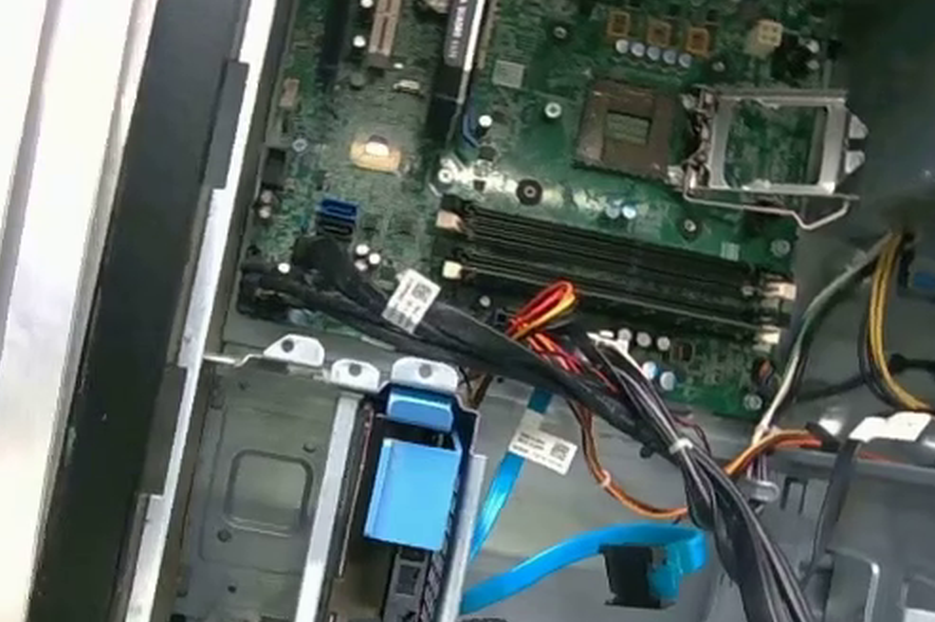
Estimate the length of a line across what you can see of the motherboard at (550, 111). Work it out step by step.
Real span ≈ 24.8 cm
Endpoints: (287, 54), (845, 175)
Span in pixels = √((845 - 287)² + (175 - 54)²) = 571 px
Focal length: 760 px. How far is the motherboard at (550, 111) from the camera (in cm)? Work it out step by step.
Distance from the camera = focal length × real span / span in pixels = 760 × 24.8 / 571 = 33.0 cm
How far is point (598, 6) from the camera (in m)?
0.343
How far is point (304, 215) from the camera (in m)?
0.335
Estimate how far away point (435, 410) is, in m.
0.192
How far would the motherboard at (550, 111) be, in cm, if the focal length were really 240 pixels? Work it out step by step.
Distance from the camera = focal length × real span / span in pixels = 240 × 24.8 / 571 = 10.4 cm
